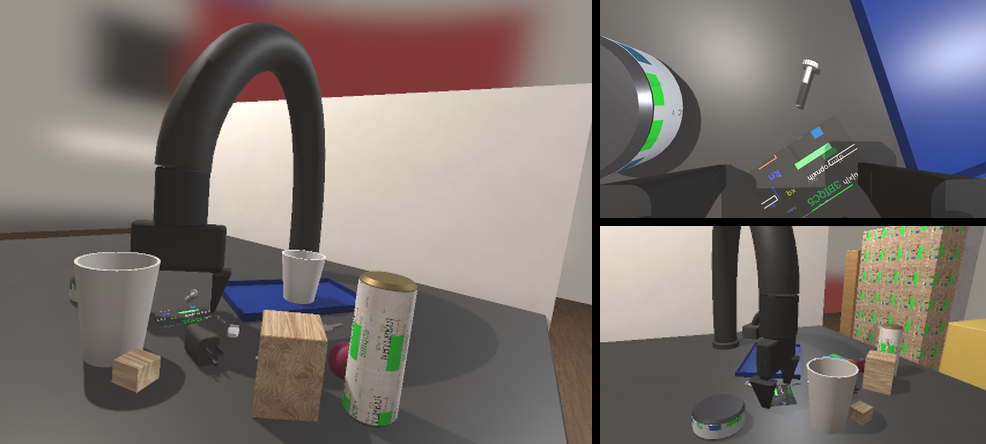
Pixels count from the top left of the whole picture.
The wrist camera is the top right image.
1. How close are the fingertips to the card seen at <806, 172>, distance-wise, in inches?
0.5
